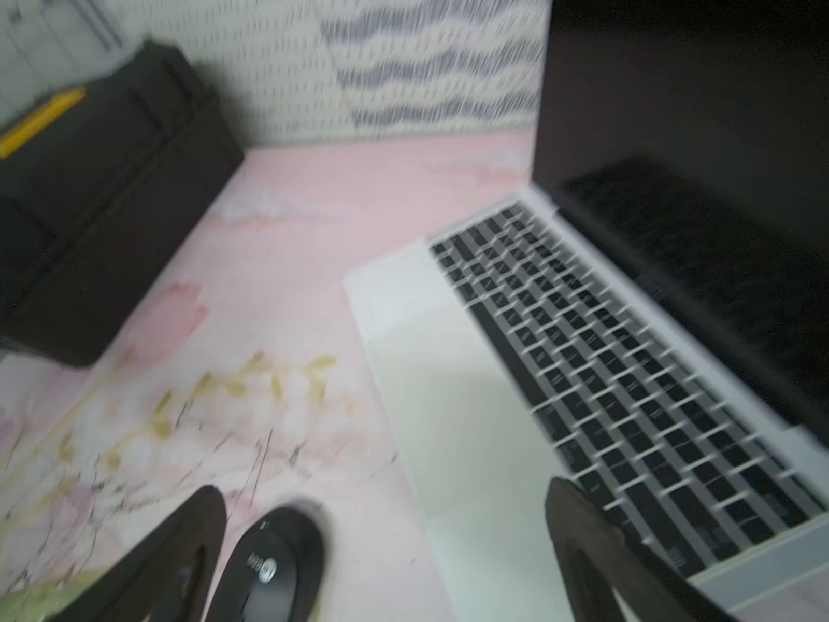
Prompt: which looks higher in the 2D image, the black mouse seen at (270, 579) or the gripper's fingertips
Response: The gripper's fingertips are higher in the 2D image.

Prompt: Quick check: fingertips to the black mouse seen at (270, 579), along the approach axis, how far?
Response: Looks like 2.2 in.

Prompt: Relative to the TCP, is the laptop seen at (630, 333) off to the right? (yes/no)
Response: Yes.

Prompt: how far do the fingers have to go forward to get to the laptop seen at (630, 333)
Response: Roughly 6.0 in ahead of the tips.

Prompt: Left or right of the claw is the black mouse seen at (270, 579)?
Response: Left, as far as I can tell.

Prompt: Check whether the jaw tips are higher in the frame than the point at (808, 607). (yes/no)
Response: Yes.

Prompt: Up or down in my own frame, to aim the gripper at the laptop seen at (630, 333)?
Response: To aim directly at the laptop seen at (630, 333), the end effector must shift, in its own frame, down.

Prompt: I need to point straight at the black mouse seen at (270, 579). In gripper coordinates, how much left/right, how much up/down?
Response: Move 2.7 in to the left and 5.8 in down.

